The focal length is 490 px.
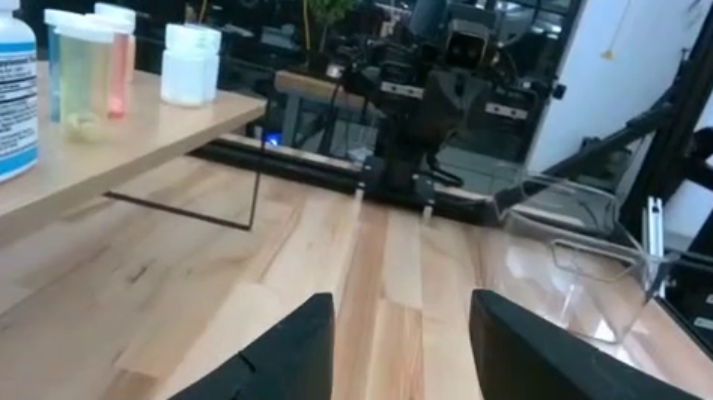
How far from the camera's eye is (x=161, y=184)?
2.077ft

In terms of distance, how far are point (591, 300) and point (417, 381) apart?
282 millimetres

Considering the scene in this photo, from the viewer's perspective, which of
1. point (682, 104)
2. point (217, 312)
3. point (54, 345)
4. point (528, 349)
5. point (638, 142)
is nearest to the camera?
point (528, 349)

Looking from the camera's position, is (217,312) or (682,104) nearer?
(217,312)

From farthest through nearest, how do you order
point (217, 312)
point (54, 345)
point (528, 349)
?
point (217, 312) → point (54, 345) → point (528, 349)

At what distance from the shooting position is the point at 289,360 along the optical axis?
2.78 inches

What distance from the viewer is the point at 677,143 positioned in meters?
0.69

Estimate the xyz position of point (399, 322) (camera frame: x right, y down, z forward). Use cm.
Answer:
(3.9, 11.3, 44.3)

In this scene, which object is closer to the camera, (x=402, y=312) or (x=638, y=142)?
(x=402, y=312)

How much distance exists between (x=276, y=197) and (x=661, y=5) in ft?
10.16

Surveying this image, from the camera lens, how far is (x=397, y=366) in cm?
38.0

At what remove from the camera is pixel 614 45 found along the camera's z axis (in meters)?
2.95

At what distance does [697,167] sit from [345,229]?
568 millimetres

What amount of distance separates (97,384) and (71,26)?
21.4 centimetres

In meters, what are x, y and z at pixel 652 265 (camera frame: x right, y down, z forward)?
(0.300, 0.067, 0.488)

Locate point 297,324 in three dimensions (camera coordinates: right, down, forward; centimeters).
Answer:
(-1.1, 2.2, 8.6)

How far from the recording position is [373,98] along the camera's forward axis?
59.6 cm

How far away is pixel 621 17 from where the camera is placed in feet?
9.54

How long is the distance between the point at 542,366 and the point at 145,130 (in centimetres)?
30.5

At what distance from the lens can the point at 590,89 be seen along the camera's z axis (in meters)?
3.04

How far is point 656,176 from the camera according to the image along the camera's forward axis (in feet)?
2.38

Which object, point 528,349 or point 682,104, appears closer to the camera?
point 528,349

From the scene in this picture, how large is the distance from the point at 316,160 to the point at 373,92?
26.3cm
